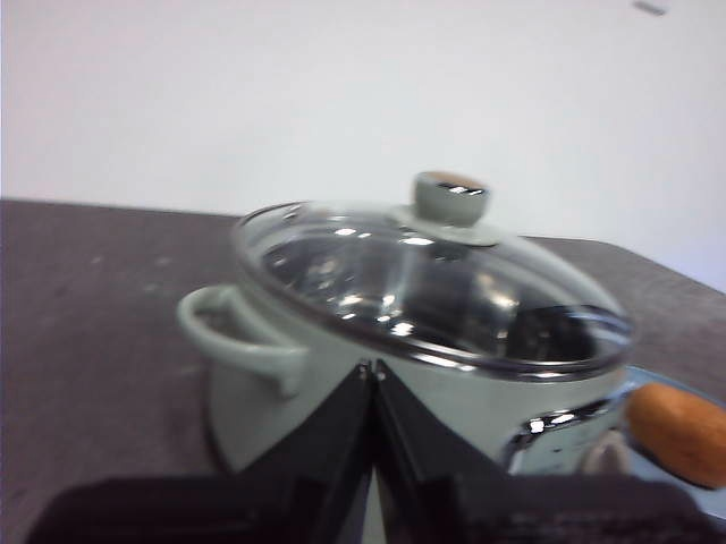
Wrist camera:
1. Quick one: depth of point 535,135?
97.7 cm
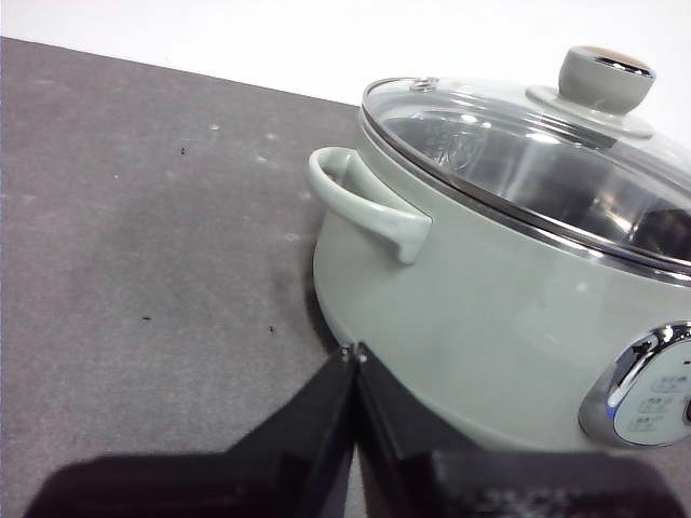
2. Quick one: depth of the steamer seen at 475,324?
21.6 cm
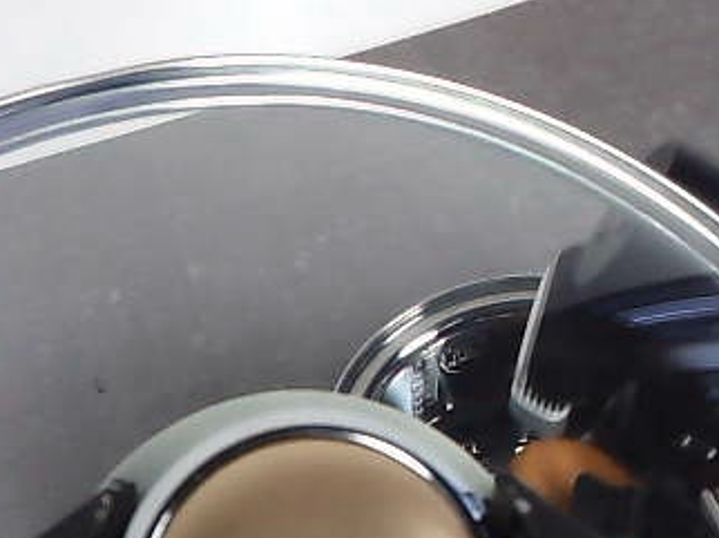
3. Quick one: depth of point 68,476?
65.4 cm
